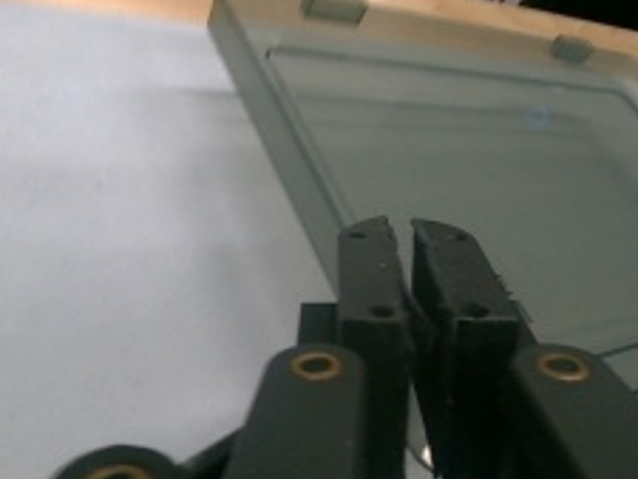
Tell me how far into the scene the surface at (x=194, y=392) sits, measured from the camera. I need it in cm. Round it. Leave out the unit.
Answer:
12
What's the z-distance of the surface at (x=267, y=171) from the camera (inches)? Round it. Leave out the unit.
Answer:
7
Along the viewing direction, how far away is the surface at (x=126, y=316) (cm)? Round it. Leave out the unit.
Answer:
13
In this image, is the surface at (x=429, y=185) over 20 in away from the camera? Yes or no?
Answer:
No.
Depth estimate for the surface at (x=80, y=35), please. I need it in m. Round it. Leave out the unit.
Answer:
0.18
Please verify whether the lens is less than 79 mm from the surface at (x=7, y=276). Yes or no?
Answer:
No.
